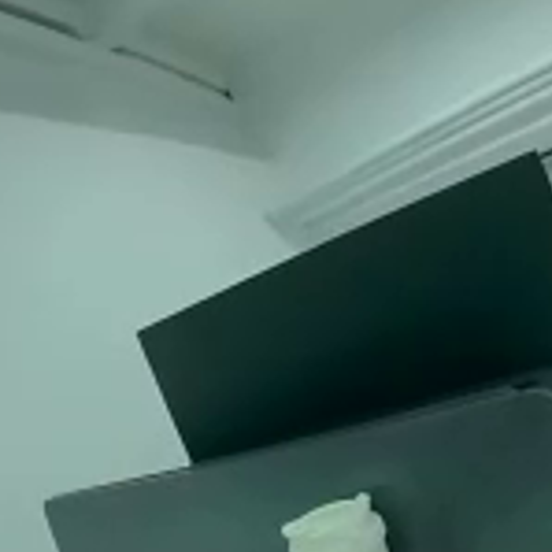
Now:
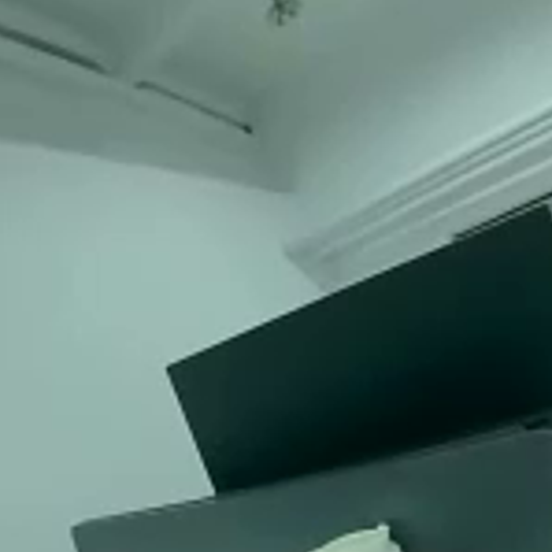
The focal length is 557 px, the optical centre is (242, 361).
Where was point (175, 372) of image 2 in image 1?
[147, 337]
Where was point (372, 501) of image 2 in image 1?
[353, 469]
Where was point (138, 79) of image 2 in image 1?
[114, 44]
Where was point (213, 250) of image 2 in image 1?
[192, 217]
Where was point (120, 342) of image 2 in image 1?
[94, 317]
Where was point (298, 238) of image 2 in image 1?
[279, 206]
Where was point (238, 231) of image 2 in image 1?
[219, 198]
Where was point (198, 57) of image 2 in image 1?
[175, 21]
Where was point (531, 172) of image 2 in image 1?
[516, 136]
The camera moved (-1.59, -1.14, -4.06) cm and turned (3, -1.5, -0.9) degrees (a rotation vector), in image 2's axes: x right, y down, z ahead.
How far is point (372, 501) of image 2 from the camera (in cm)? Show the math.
In image 1: (353, 469)
Lens distortion: small
Corrected for the turn = (353, 469) rotated by (-3, 1.5, 0.9) degrees = (368, 502)
Disparity in x = 368 - 372 = -4 px, too small to triangulate
Estimated depth ≈ 56.9 cm
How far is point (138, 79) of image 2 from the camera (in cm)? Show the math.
In image 1: (114, 44)
Lens distortion: too large to triangulate
Estimated depth ≈ 317.0 cm
